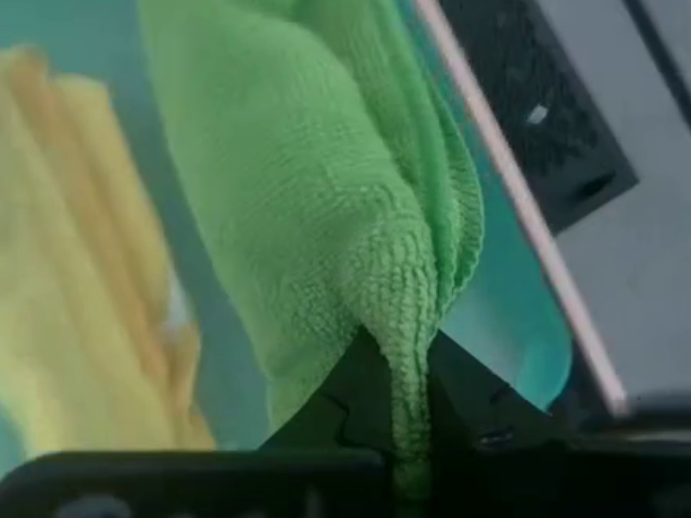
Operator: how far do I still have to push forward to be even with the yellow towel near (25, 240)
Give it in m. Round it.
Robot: 0.07 m
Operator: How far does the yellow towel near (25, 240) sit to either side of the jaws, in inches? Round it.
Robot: Left: 5 in
